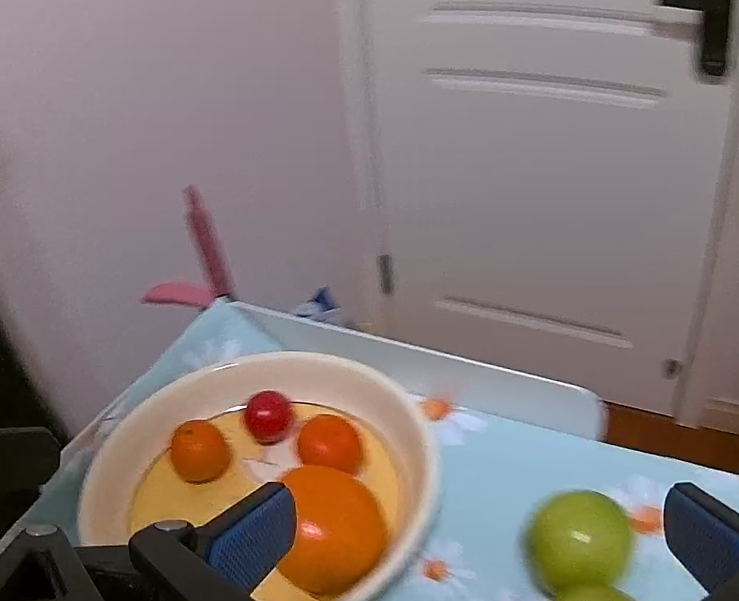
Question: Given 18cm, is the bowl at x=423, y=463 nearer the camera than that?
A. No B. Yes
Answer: A

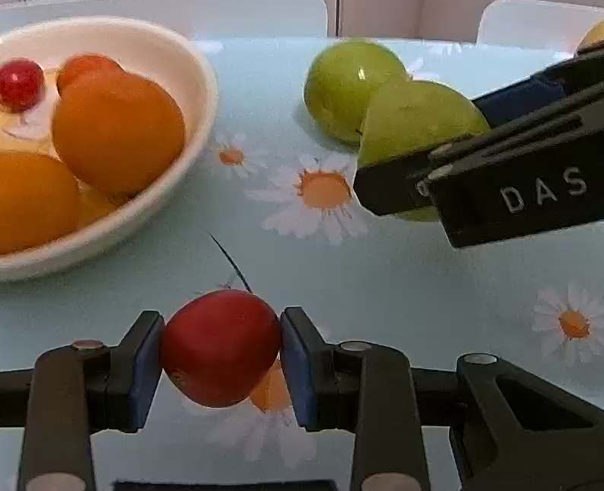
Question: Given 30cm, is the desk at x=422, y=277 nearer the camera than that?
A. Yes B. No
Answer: A

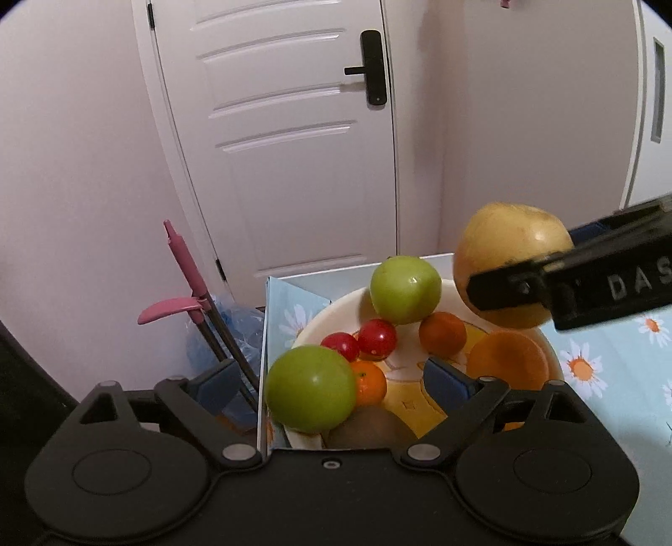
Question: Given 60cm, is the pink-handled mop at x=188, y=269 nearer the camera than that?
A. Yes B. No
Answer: A

